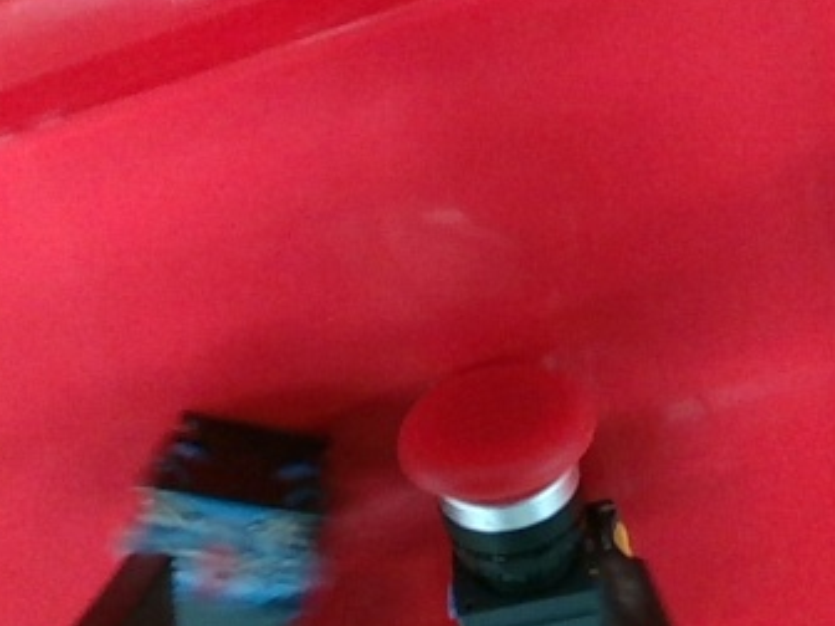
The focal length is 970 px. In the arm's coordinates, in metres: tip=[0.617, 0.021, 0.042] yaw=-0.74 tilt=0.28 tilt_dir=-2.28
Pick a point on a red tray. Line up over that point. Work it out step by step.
Red tray: pixel (679, 83)
Going straight down, the gripper lands at: (396, 441)
Error right in the image: about 0.057 m
Error up in the image: about 0.077 m
Image right, in the arm's axes = (cos(yaw), sin(yaw)) = (cos(-0.74), sin(-0.74)) = (0.738, -0.674)
Image up, in the arm's axes = (-sin(yaw), cos(yaw)) = (0.674, 0.738)
Move = error right * image right + error up * image up = 0.057 * (0.738, -0.674) + 0.077 * (0.674, 0.738) = (0.094, 0.018) m
Goal = tip + move = (0.617, 0.021) + (0.094, 0.018) = (0.711, 0.039) m
Distance to move = sqrt(0.094^2 + 0.018^2) = 0.096 m
Lined up to begin with (within 0.02 m)? 0.096 >= 0.02, so no
